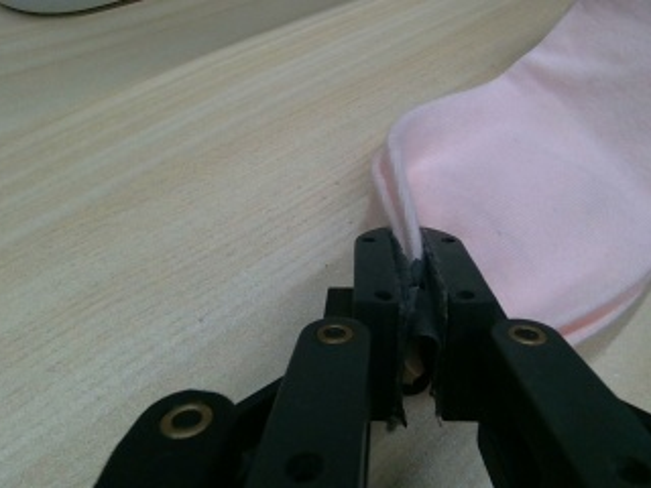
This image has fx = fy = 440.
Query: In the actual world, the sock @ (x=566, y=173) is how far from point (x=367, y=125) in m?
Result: 0.066m
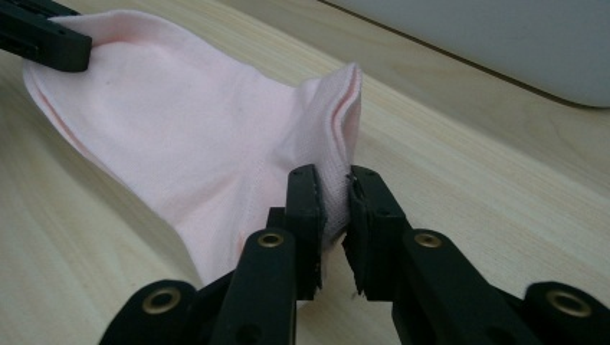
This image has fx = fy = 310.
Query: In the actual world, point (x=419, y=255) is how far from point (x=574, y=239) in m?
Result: 0.116m
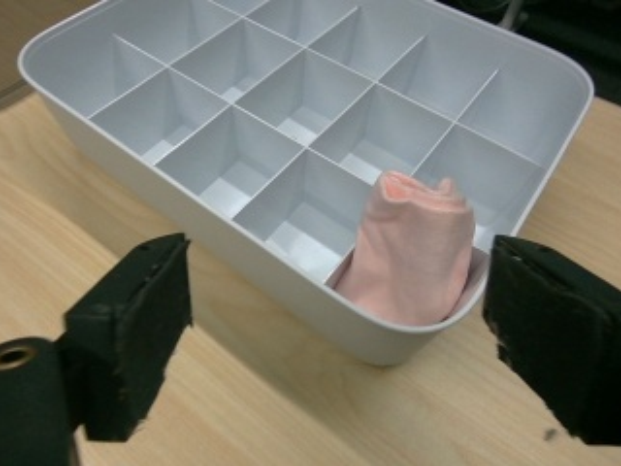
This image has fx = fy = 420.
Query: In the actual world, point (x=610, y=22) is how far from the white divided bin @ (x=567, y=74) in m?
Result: 1.697m
